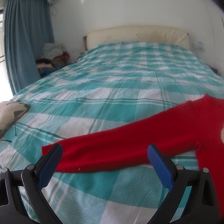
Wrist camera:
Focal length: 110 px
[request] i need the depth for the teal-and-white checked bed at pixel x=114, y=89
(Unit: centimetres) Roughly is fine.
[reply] I'd say 38 centimetres.
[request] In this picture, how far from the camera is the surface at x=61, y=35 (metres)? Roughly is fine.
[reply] Close to 1.57 metres.
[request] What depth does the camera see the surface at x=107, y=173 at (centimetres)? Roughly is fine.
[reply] Roughly 15 centimetres.
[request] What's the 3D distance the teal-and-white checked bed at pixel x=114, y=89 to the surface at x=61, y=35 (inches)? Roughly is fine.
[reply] Estimated: 85 inches.
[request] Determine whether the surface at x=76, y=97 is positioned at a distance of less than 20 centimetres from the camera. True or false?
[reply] False
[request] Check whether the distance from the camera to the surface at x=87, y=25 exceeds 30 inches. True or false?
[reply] True
